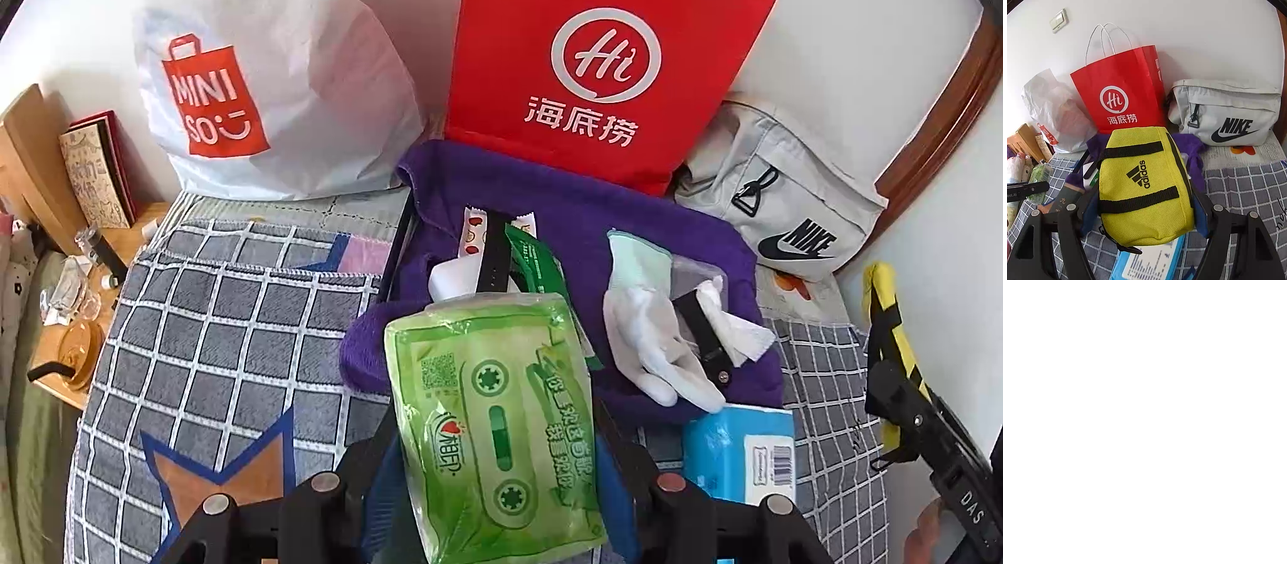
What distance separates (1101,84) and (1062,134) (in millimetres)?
212

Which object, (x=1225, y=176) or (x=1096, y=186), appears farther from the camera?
(x=1225, y=176)

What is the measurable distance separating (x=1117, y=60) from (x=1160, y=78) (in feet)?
0.466

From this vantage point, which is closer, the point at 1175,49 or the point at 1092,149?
the point at 1175,49

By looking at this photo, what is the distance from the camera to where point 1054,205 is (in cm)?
23.0

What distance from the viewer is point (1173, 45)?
31.4 centimetres

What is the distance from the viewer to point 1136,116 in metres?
0.364

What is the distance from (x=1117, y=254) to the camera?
184 mm

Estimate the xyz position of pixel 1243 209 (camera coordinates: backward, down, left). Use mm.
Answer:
(-194, 142, -205)

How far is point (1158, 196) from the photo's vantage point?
3.56 inches

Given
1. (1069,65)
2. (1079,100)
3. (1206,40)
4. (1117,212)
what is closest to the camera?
(1117,212)

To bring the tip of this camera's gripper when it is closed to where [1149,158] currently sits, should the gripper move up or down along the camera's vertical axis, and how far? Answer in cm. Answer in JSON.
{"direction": "up", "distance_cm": 2.7}

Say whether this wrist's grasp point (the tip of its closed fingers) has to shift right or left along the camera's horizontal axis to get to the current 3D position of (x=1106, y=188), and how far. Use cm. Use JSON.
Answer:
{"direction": "left", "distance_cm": 3.1}

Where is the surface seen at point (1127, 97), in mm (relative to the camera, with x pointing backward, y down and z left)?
(-329, -110, 51)

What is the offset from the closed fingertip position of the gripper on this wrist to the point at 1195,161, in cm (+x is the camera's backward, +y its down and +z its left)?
(-15.5, 0.5, -10.9)

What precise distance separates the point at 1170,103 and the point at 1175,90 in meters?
0.073

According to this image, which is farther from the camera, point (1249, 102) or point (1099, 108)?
point (1099, 108)

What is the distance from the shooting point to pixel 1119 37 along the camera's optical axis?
0.314 metres

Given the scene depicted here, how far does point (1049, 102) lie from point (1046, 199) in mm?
316

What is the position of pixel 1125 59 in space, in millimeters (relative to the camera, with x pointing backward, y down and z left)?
(-262, -186, 48)

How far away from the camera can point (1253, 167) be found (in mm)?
255

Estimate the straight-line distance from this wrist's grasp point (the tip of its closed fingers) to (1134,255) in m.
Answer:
0.132

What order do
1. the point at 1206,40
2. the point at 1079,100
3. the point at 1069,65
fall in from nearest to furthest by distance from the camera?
1. the point at 1206,40
2. the point at 1069,65
3. the point at 1079,100

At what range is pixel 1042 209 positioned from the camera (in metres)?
0.281

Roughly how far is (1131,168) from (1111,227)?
0.051 meters

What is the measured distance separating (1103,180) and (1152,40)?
15.56 inches

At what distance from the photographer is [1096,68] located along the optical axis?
0.285 metres
